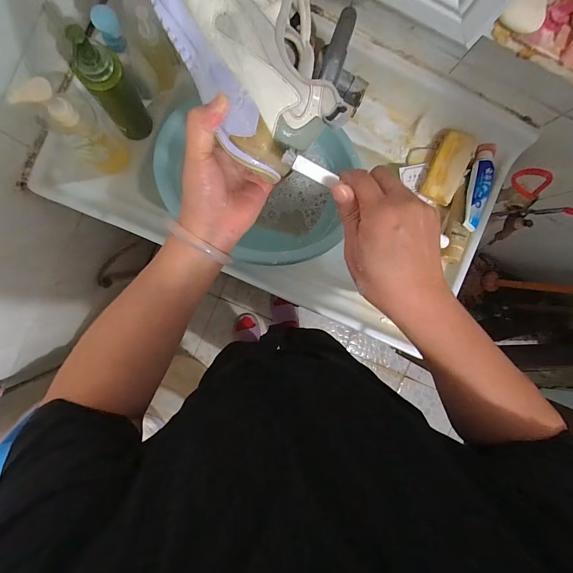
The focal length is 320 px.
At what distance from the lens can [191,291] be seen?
0.307m

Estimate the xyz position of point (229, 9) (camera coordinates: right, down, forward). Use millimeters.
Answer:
(-45, -217, 254)

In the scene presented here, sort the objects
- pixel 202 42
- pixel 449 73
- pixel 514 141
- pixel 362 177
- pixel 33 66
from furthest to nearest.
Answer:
pixel 514 141 > pixel 449 73 > pixel 33 66 > pixel 202 42 > pixel 362 177

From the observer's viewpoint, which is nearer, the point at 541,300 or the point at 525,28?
the point at 525,28

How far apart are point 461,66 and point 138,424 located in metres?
0.708

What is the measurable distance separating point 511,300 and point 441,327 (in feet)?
4.991

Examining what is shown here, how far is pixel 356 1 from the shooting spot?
50.0cm

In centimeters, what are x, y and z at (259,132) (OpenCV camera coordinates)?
(-2.2, -12.2, 25.7)

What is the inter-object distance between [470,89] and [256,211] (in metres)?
0.520

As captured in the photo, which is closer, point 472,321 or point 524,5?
point 472,321

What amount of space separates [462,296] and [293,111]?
127.3 cm

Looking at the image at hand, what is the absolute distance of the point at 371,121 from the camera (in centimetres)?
64.3

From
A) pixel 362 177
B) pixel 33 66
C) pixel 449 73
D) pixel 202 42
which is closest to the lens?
pixel 362 177

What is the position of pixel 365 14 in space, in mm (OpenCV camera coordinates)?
(125, -431, 513)

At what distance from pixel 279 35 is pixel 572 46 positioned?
32.6 cm

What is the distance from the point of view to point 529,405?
0.968 ft

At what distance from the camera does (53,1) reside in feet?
1.578

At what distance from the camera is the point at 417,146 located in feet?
2.125

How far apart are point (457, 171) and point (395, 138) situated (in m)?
0.139

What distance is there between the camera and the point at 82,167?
624 millimetres

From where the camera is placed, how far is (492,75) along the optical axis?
1.761 feet

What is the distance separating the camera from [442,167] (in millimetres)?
625

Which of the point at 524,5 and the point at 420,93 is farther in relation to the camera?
the point at 420,93
